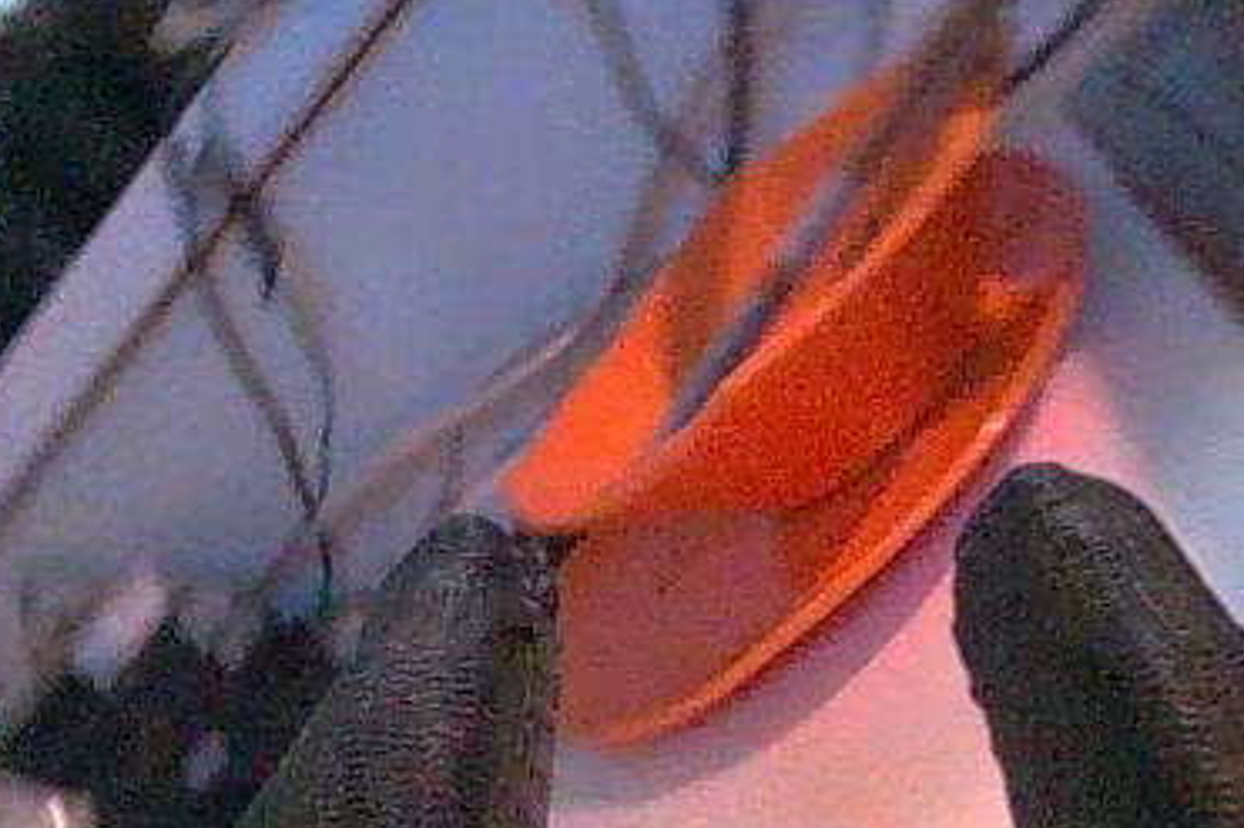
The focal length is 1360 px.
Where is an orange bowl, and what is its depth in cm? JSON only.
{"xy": [860, 357], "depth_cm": 33.8}
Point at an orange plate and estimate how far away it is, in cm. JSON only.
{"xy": [679, 601], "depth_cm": 41.5}
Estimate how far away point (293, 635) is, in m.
0.64
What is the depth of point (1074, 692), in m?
0.08
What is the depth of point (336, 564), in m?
0.65
